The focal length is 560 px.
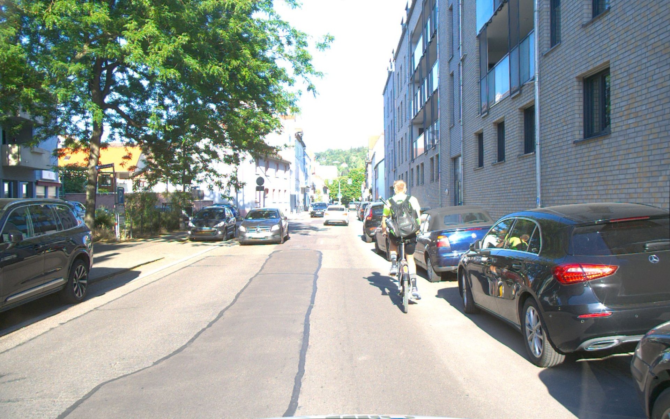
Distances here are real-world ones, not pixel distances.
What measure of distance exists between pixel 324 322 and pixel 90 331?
313 cm

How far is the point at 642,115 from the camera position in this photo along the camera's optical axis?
30.3 ft

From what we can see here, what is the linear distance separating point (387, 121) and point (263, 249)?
147ft

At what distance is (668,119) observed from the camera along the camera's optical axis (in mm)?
8533

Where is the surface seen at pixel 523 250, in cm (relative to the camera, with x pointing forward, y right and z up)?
(592, 192, -44)

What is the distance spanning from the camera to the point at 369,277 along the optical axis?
1217 centimetres

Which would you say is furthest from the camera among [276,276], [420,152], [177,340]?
[420,152]

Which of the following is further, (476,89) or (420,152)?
(420,152)

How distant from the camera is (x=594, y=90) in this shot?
11492 mm

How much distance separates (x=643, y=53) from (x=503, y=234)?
466 cm

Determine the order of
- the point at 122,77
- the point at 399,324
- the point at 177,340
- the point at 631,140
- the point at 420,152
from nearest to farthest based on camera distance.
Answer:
the point at 177,340 → the point at 399,324 → the point at 631,140 → the point at 122,77 → the point at 420,152

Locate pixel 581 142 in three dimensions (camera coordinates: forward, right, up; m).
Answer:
(11.39, 4.88, 1.22)

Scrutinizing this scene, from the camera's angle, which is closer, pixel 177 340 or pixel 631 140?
pixel 177 340

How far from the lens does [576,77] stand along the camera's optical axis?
1156cm

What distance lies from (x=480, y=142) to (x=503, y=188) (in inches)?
158

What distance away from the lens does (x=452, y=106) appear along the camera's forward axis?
84.4ft

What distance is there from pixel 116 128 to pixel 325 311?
22.4m

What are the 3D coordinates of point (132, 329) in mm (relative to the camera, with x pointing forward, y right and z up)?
(7589, -2807, -1579)

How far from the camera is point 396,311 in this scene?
27.0 ft

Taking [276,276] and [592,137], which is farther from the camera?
[276,276]

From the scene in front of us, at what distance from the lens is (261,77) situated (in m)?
21.7

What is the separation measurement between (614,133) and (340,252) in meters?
10.1

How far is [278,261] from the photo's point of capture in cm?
1568
